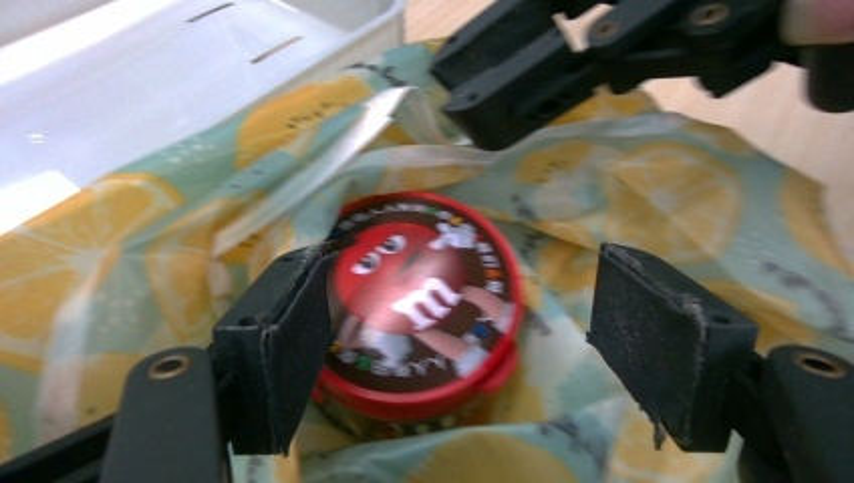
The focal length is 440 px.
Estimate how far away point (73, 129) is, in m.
0.209
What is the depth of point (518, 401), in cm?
11.9
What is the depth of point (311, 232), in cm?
12.0
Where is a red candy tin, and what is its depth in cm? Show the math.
Location: (425, 298)
Edges: (410, 431), (434, 195)
Size in the image = √((434 − 410)² + (431 − 195)²) = 237 px
Real size ≈ 6.7 cm
Distance = focal length × real size / size in the image = 440 × 6.7 / 237 = 12.4 cm
